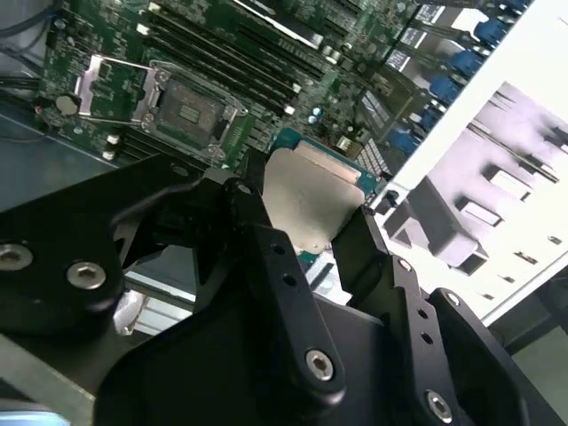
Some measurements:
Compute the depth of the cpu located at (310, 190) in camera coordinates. 14.1cm, roughly.
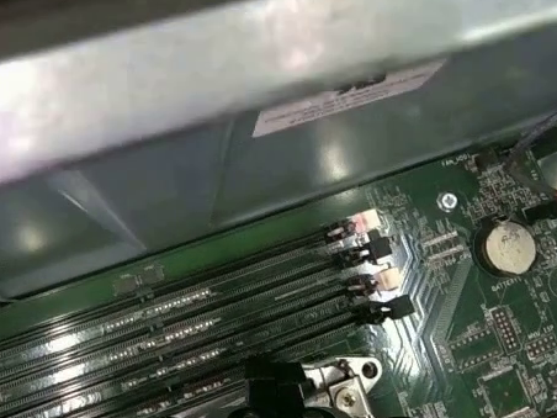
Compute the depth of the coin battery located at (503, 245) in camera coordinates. 18.9cm, roughly.
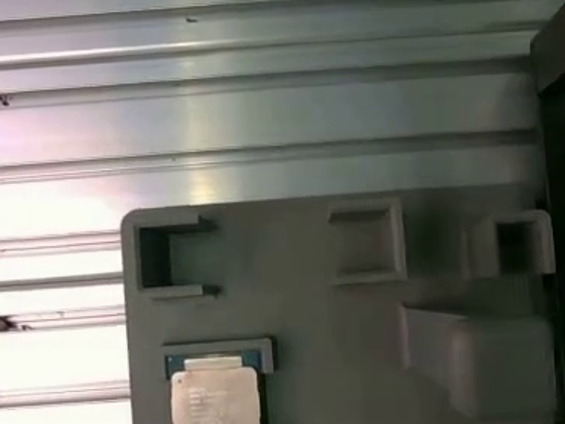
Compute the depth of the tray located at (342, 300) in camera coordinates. 30.7cm, roughly.
